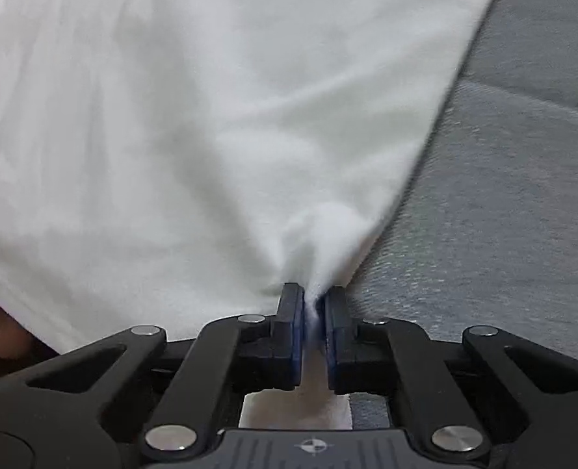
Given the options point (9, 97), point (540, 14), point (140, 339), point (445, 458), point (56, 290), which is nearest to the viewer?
point (445, 458)

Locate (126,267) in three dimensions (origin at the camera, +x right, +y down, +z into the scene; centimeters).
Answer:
(-7.2, 1.5, 20.8)

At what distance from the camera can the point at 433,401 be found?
0.223 ft

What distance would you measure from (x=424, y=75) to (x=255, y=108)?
0.239ft

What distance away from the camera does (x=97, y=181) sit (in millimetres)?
224

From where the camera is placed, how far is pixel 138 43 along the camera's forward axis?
0.237m

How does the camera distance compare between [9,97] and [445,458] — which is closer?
[445,458]

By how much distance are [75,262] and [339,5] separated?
0.172 meters

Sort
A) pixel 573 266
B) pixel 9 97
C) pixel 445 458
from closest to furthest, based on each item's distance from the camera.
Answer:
pixel 445 458
pixel 573 266
pixel 9 97

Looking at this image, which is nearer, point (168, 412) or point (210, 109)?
point (168, 412)

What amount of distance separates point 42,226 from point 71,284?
3.8 cm

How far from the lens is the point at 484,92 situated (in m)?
0.176

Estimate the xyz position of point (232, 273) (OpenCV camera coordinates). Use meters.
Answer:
(-0.022, 0.015, 0.191)

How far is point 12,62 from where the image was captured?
0.272 meters

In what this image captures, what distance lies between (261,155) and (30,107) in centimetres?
15.9

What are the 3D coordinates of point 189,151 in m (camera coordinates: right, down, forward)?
(-0.044, -0.036, 0.210)

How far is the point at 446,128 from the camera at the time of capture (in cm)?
17.8

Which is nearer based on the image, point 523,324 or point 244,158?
point 523,324

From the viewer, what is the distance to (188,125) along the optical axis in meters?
0.214

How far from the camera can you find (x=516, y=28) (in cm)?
17.7

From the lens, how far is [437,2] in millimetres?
189

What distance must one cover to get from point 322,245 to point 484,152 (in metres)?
0.070
